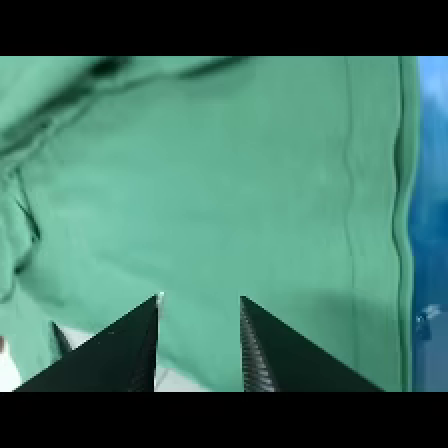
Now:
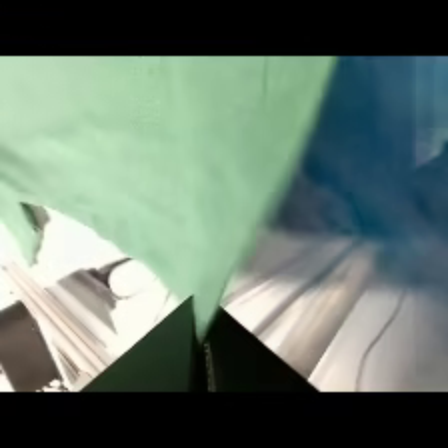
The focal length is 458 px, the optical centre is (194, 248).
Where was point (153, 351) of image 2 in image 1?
on the gripper
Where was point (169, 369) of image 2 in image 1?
on the gripper
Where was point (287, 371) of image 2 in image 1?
on the gripper
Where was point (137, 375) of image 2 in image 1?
on the gripper
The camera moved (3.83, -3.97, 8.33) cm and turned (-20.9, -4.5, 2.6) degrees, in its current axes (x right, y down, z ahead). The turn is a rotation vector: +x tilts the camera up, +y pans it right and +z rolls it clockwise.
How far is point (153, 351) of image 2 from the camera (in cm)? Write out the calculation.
In image 1: it moves with the camera, so can't triangulate
Depth by eye: about 14.4 cm
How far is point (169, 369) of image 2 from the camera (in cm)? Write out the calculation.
In image 1: it moves with the camera, so can't triangulate
Depth by eye: about 13.3 cm
